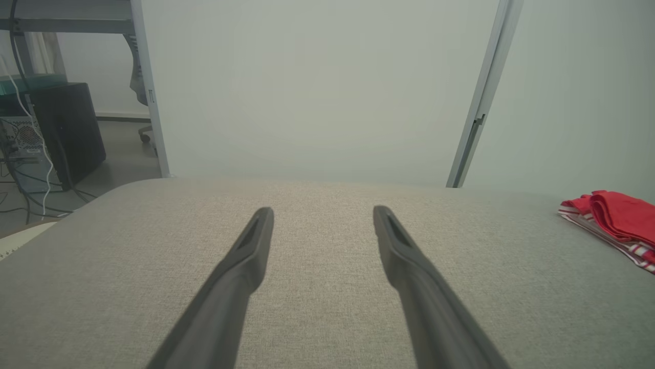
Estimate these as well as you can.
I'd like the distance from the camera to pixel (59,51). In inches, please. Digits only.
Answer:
90.4
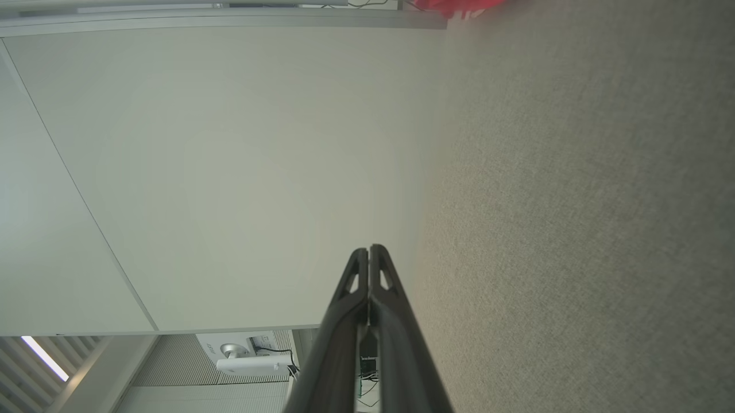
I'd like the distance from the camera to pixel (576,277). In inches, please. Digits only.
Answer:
6.0
